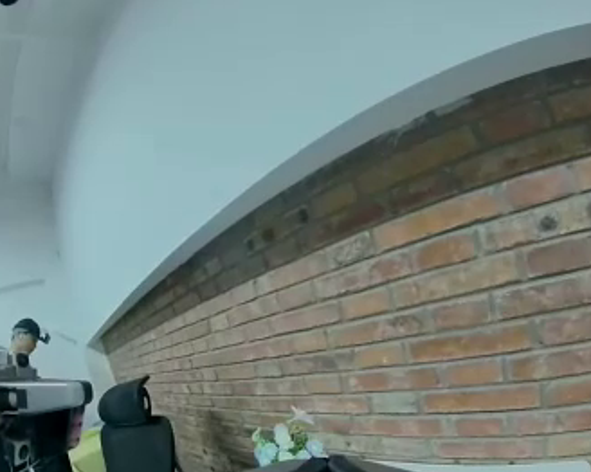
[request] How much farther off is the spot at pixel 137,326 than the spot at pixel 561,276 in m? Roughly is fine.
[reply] Roughly 1.09 m.
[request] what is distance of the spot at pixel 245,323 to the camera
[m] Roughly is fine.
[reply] Approximately 0.79 m.
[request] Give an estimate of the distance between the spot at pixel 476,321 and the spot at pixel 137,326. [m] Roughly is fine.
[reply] The distance is about 1.63 m.
